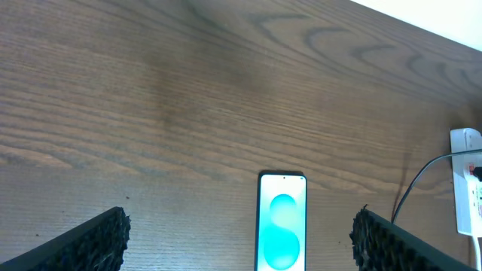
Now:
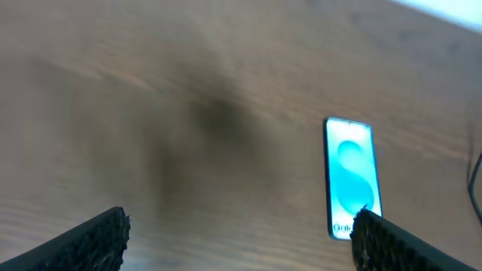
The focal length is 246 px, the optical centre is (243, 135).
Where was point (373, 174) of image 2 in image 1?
[302, 225]
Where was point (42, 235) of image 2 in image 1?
out of view
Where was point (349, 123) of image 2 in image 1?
[285, 177]
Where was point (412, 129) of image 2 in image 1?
[350, 167]
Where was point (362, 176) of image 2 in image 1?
[292, 230]
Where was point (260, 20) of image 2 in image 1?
[195, 55]
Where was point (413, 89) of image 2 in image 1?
[359, 120]
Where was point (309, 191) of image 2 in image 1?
[238, 250]
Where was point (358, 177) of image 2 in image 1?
[287, 231]
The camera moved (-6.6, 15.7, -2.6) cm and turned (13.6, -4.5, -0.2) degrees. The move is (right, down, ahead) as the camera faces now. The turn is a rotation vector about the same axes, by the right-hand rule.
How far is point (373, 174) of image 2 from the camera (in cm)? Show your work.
Same point in image 1: (302, 225)
Lens distortion: small
Corrected for the turn = (302, 225) rotated by (-13.6, 4.5, 0.2) degrees = (332, 303)
Shift in y = 303 - 174 = 129 px
Pixels from centre = 303 - 135 = 168 px
Depth = (focal length * move down - pixels from centre * move ahead) / shift = (246 * 15.7 - 168 * (-2.6)) / 129 = (3862.2 - (-436.8)) / 129 = 4299 / 129 = 33.3 cm
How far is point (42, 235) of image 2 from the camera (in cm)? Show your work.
Same point in image 1: out of view, so can't triangulate
Depth by eye: about 22.2 cm
